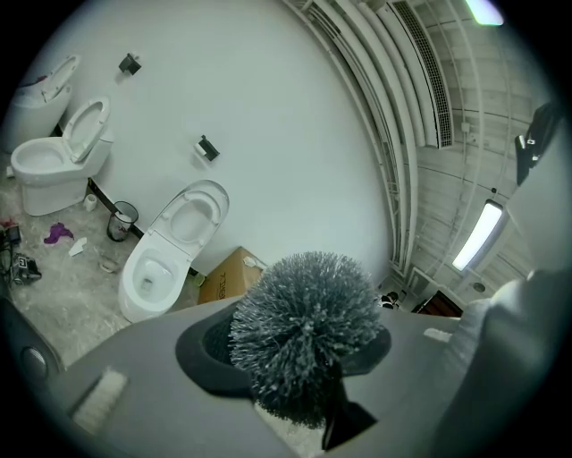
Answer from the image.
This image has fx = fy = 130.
Query: How much farther from the viewer is the spot at x=259, y=219 than the spot at x=186, y=224?
Result: 0.43 m
Query: which one is more distant the spot at x=357, y=221 or the spot at x=325, y=206
Result: The spot at x=357, y=221
Query: How far away from the viewer does the spot at x=290, y=204 sit?
Result: 1.28 m
Query: how far is the spot at x=186, y=224 from the spot at x=379, y=280 in real life
Result: 4.26 m
Query: Can you measure the spot at x=290, y=204 to the spot at x=325, y=206?
Result: 0.43 m
Query: The spot at x=379, y=280: less than 2 m from camera?
Result: Nope
Query: Is the camera more than 3 m away from the spot at x=340, y=191?
Result: Nope
